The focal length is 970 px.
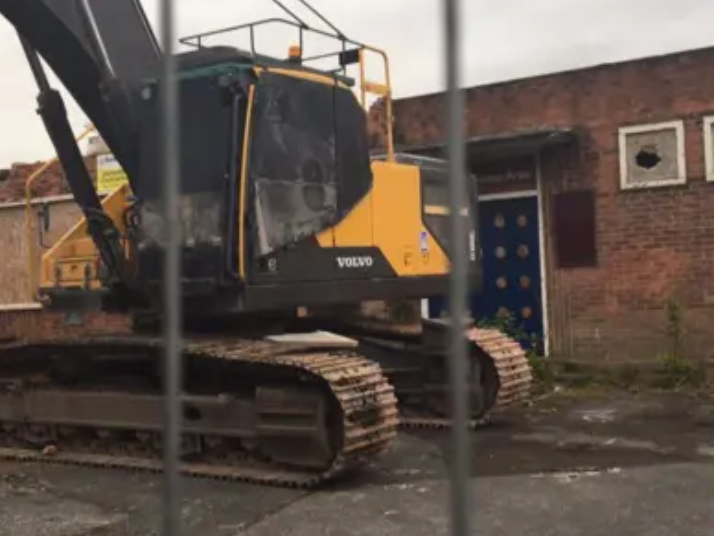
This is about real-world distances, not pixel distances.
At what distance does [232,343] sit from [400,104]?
7.56 m

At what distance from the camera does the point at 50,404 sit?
7558 mm

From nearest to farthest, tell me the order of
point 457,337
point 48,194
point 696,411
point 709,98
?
point 457,337 < point 696,411 < point 709,98 < point 48,194

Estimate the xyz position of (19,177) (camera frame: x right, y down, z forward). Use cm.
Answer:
(-557, -149, 1587)

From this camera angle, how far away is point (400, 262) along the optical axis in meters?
7.50

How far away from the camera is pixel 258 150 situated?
6.52m

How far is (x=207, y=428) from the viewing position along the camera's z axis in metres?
6.89

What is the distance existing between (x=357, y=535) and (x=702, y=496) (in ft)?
7.11

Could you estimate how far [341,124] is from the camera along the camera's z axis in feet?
23.2

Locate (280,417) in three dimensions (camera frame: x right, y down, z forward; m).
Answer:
(-0.52, 1.01, 6.59)

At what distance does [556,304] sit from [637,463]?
5.75 meters

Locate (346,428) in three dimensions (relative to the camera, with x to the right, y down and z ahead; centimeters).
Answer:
(-7, 102, 622)

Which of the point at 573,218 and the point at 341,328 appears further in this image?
the point at 573,218

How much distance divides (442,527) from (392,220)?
286 cm

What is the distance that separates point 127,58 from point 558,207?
23.0 feet

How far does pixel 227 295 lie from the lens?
6.51 meters

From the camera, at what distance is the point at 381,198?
732cm

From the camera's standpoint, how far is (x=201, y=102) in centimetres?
662

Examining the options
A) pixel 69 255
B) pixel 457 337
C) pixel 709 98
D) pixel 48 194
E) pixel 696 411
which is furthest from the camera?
pixel 48 194

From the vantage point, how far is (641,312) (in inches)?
470

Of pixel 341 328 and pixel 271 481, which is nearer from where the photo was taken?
pixel 271 481

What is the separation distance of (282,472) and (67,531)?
5.67 feet
